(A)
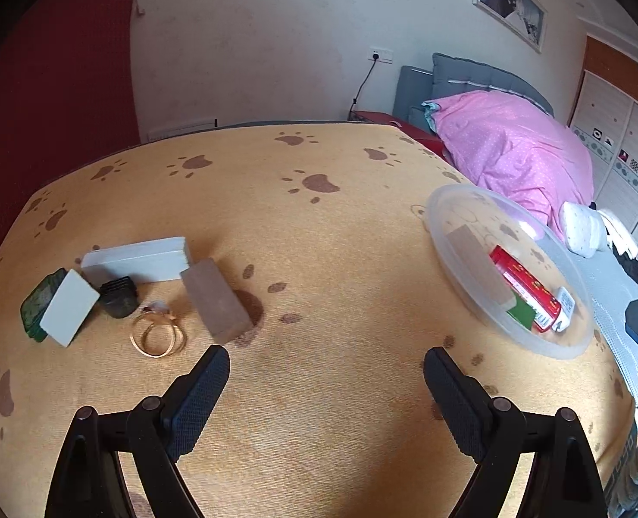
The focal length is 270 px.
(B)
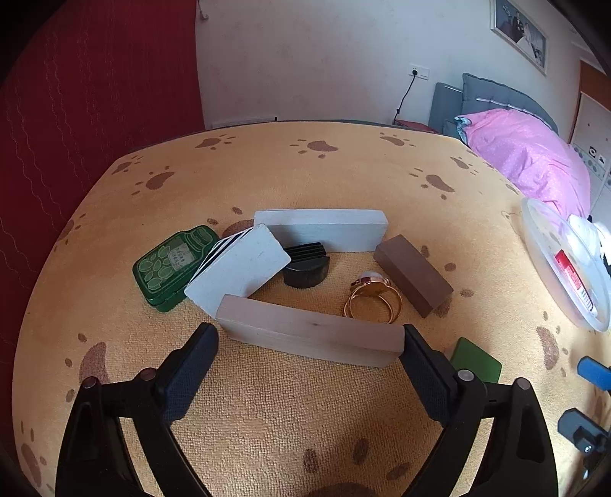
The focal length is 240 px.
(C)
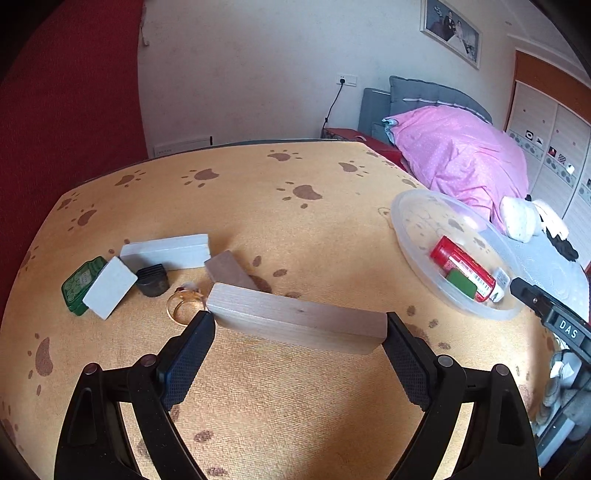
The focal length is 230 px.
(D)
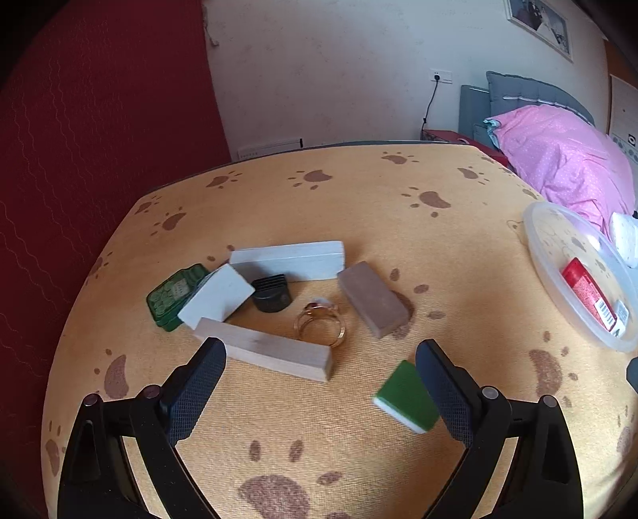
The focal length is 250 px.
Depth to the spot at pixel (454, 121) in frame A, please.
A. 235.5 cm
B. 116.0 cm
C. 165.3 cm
B
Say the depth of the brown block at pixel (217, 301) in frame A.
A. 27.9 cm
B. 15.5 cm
B
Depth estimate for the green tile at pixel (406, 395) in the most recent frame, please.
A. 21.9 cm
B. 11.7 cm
B
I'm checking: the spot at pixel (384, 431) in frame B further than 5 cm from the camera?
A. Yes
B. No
A
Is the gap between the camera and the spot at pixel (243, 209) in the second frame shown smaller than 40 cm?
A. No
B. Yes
B
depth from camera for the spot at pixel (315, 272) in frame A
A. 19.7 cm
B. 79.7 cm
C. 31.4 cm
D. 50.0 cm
A
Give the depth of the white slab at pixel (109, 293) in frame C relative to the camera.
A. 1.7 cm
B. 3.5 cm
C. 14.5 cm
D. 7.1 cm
C
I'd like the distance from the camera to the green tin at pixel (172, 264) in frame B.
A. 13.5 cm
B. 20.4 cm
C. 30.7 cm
A
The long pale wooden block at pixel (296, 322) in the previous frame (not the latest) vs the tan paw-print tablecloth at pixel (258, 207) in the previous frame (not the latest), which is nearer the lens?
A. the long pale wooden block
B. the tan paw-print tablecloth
A
